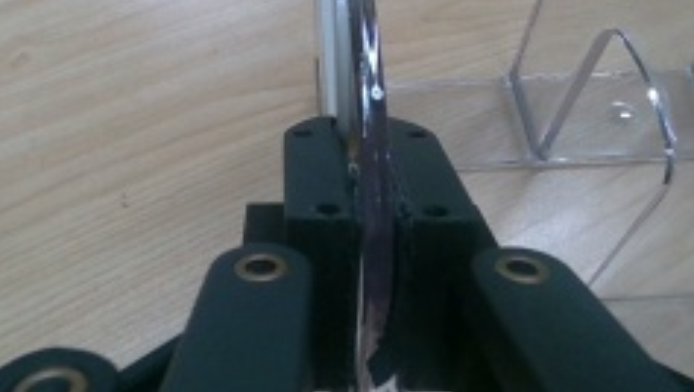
**Of the point at (475,308) and the point at (156,261), which is a longer way from the camera?
A. the point at (156,261)
B. the point at (475,308)**
A

**Looking at this photo, is the point at (414,250) farther from the camera than the point at (478,191)?
A. No
B. Yes**
A

**Say the depth of the point at (21,127).
A. 0.24 m
B. 0.16 m**
A

**Could you estimate how far the point at (475,74) is from the camera?
A. 0.27 m
B. 0.10 m
C. 0.16 m**
A

